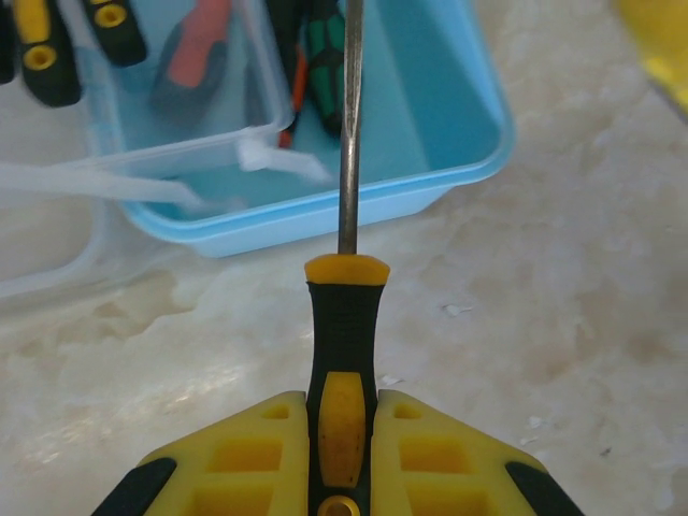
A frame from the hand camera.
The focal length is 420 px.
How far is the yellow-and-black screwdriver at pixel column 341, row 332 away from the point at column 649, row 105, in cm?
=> 30.7 cm
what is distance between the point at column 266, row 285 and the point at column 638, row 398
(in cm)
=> 21.4 cm
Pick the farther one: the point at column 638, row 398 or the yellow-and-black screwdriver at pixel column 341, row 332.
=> the point at column 638, row 398
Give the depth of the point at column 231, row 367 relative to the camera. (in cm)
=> 20.5 cm
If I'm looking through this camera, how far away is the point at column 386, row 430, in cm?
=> 7.3 cm
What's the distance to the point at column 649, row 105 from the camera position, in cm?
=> 27.7 cm
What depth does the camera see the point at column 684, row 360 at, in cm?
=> 24.2 cm
